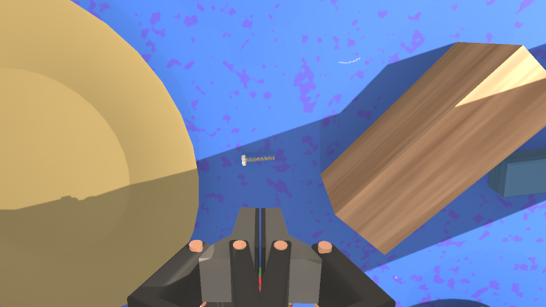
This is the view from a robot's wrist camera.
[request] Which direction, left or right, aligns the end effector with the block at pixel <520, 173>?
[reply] Right.
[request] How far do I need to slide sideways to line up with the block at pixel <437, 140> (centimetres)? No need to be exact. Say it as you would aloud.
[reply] Nine centimetres right.
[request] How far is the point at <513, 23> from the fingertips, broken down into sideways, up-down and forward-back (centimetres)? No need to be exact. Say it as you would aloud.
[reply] Fifteen centimetres right; nine centimetres up; eight centimetres forward.
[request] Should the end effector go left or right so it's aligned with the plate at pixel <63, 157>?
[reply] Left.
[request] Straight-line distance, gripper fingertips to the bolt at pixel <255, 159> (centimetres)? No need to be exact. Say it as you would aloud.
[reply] Eight centimetres.
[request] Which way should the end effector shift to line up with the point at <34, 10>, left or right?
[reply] Left.
